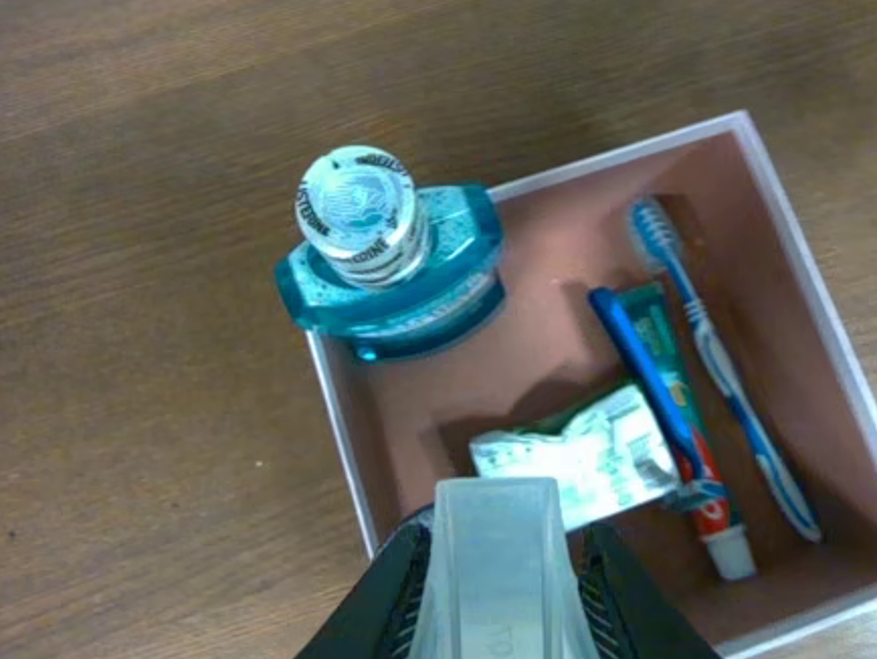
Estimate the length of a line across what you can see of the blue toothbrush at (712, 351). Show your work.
Actual size ≈ 18.2 cm
Edges: (638, 202), (806, 539)
Apparent size = sqrt((806 - 638)^2 + (539 - 202)^2) = 377 px
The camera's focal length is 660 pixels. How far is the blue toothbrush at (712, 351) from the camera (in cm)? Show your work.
Distance = focal length * actual size / apparent size = 660 * 18.2 / 377 = 31.9 cm
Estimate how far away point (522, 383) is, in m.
0.336
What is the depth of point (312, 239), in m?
0.168
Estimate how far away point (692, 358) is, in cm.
33.4
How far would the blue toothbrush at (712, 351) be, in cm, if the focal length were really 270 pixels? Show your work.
Distance = focal length * actual size / apparent size = 270 * 18.2 / 377 = 13.0 cm
